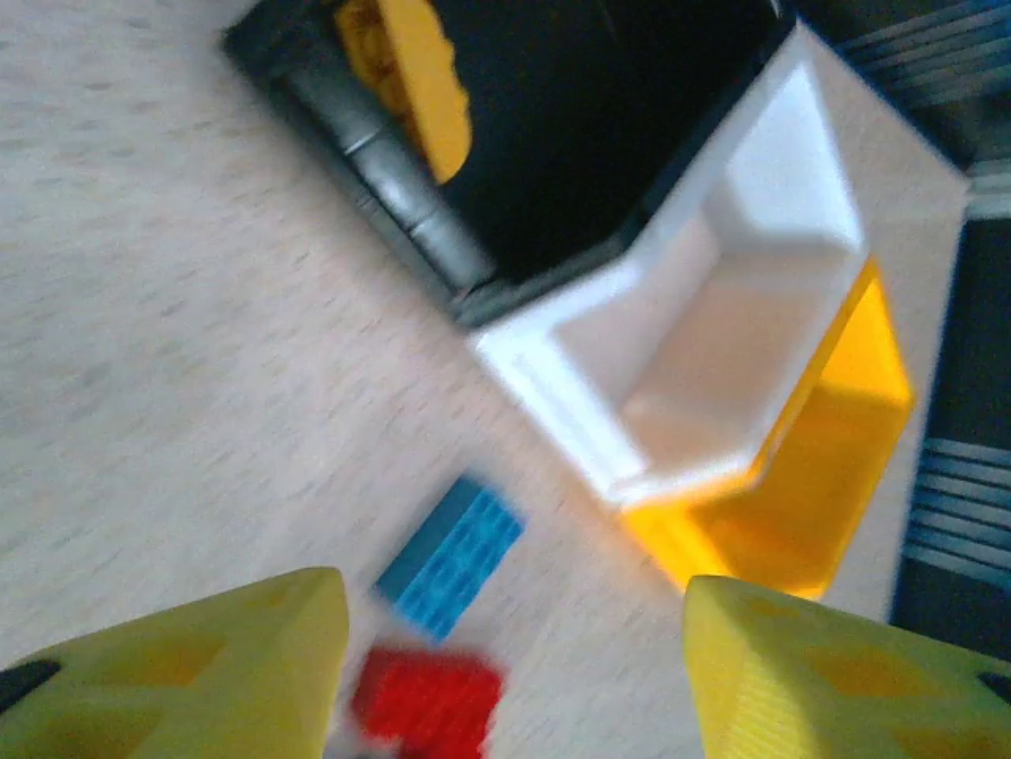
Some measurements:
> Compared with the red lego at x=424, y=696, does the blue lego at x=451, y=554 have more room between it and the photo's bottom edge?
Yes
> Suppose a half-photo thumbnail must include the part of the white bin at x=743, y=332. Which half, right or left, should it show?
Right
> To move the white bin at x=743, y=332 farther from the frame's centre, would a left or right pan of the camera help?
Left
